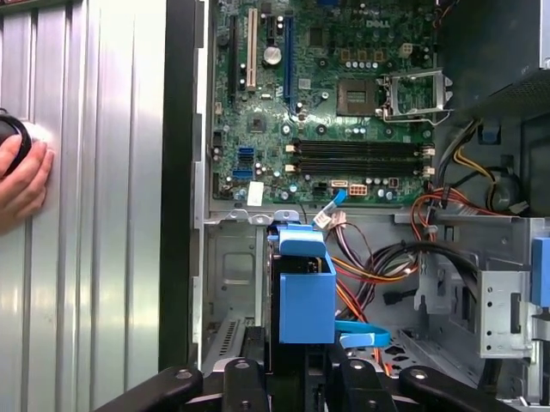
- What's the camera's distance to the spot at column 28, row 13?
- 39.3 cm
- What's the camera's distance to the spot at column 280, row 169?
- 37.2 cm
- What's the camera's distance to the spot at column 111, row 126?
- 39.3 cm
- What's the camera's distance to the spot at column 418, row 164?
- 36.7 cm
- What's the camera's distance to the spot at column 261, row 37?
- 37.0 cm
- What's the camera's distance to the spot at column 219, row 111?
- 37.2 cm
